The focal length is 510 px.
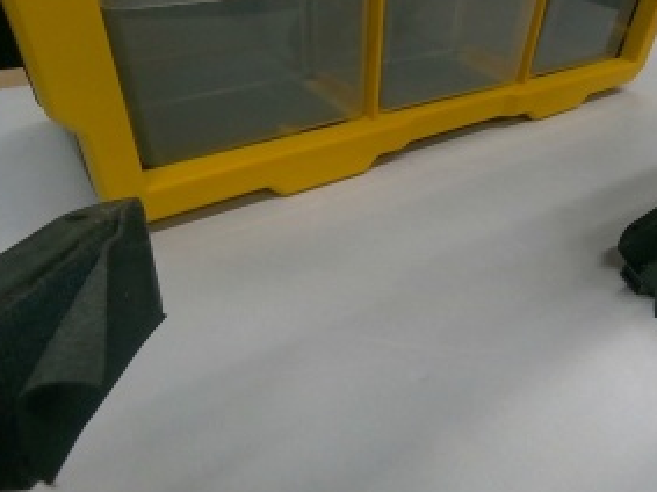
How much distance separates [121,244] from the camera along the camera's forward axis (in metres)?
0.082

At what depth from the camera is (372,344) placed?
0.592 feet

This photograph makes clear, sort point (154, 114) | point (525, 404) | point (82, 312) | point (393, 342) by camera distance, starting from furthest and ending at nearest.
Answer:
point (154, 114), point (393, 342), point (525, 404), point (82, 312)

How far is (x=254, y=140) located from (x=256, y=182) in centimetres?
2.0

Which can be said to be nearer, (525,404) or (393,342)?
(525,404)

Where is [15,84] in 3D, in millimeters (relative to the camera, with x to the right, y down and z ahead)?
(-208, -108, 360)

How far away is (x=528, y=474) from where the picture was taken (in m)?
0.141

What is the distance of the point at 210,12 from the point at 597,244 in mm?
196

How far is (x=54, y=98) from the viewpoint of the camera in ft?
0.591

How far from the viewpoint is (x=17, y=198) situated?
25.1 centimetres

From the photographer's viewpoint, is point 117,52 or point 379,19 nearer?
point 117,52

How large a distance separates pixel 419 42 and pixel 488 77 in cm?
6.6

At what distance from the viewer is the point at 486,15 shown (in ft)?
0.890

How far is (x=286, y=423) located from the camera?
156 mm

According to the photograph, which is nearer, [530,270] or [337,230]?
[530,270]

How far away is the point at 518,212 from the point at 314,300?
0.119 m

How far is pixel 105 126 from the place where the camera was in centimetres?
19.3

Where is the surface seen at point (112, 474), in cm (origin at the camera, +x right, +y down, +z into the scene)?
(-5.9, 6.3, 14.5)

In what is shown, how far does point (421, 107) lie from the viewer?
28.1 cm

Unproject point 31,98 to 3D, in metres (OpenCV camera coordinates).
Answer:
(-0.187, -0.094, 0.341)

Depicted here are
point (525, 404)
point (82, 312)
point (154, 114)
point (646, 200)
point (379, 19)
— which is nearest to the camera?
point (82, 312)

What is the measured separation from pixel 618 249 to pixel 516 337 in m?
0.070

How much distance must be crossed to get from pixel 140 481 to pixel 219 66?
154 mm
